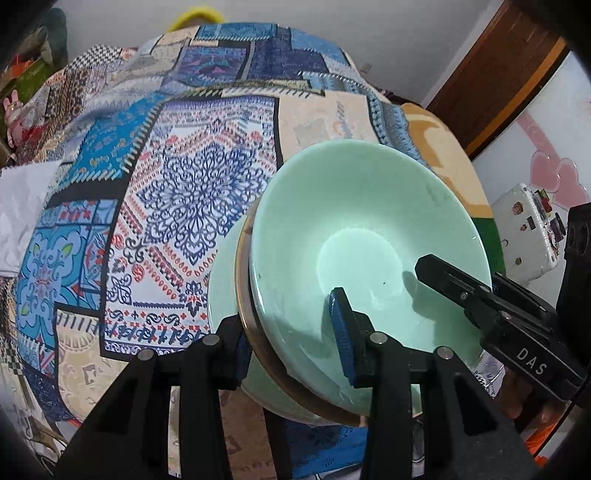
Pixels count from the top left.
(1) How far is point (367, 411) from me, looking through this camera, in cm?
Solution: about 6.7 cm
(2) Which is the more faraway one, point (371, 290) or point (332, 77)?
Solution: point (332, 77)
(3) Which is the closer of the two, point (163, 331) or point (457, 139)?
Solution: point (163, 331)
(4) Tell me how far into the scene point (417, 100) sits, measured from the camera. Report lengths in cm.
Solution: about 179.3 cm
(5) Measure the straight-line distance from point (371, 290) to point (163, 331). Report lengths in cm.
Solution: about 16.1 cm
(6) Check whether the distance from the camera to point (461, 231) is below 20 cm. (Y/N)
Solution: Y
